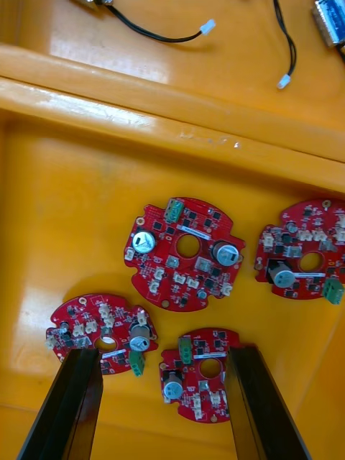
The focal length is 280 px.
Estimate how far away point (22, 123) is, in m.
0.207
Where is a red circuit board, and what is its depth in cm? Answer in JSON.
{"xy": [80, 312], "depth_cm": 23.0}
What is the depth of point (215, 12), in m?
0.191
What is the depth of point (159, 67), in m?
0.199
